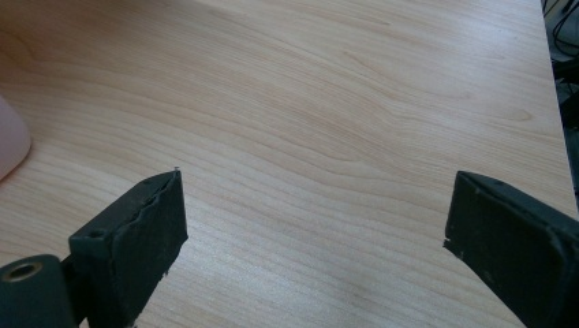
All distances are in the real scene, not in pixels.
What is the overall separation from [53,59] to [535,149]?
324 millimetres

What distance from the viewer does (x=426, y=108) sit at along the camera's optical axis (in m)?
0.204

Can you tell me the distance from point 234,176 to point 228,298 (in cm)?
6.1

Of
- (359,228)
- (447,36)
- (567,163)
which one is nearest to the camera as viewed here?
(359,228)

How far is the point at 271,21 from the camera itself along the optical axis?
24.2cm

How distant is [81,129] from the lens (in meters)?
0.168

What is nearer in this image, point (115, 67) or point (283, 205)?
point (283, 205)

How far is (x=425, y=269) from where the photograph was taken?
0.143m

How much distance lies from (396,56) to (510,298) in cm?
20.2

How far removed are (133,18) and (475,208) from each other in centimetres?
25.8

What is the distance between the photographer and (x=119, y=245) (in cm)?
6.0

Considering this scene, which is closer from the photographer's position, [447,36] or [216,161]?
[216,161]

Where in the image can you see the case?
[11, 146]

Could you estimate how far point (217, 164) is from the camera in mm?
164

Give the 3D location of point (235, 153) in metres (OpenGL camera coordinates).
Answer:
(-0.030, 0.006, -0.169)

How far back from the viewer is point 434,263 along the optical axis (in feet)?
0.477

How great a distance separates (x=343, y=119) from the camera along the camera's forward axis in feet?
0.626

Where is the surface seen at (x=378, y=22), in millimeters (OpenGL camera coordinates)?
(78, 122, -256)
